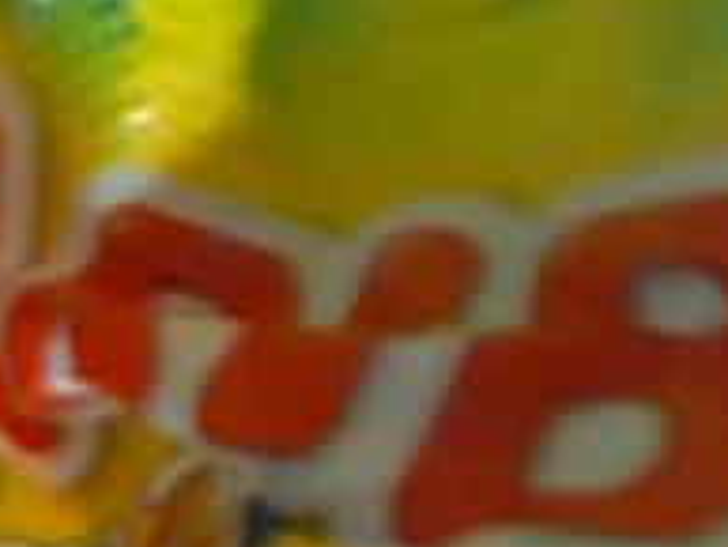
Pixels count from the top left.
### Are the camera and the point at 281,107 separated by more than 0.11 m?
no

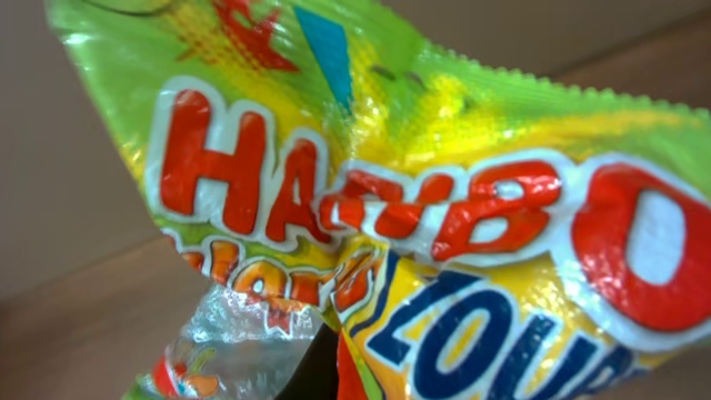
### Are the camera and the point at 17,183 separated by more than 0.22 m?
yes

